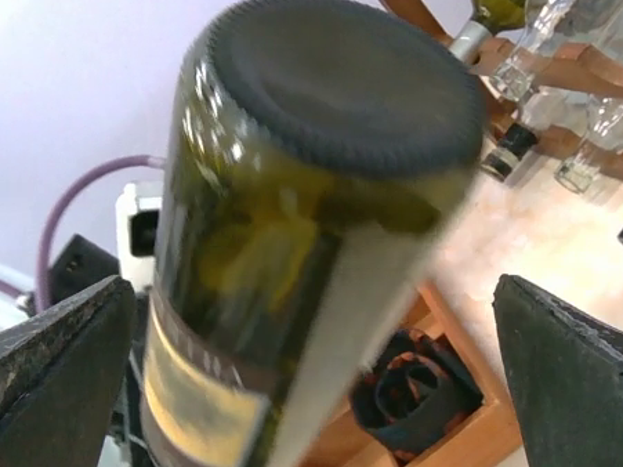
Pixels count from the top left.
1. Estimate how far from the lens the spot at (228, 234) is.
0.128 m
2. Please tell me the depth of the spot at (471, 303) as seen from the camera.
0.546 m
3. Which sits closer to the camera, the spot at (310, 460) or the spot at (224, 263), in this frame?
the spot at (224, 263)
4. The spot at (177, 380) vs the spot at (547, 344): is the first one farther from the camera?
yes
5. How far from the camera would you say the spot at (148, 212) is?
0.325 m
6. Distance, the spot at (471, 303) to the spot at (547, 344)?
0.446 m
